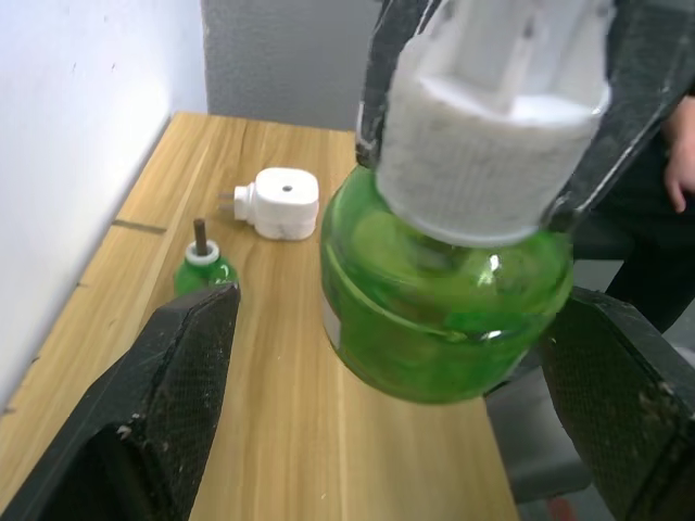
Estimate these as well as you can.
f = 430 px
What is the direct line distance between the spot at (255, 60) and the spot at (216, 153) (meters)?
I'd say 0.294 meters.

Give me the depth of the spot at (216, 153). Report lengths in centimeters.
About 45.4 centimeters.

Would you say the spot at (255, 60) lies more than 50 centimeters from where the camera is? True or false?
True.

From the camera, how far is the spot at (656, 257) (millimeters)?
It's about 878 millimeters away.

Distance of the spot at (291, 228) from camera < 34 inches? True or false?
True.

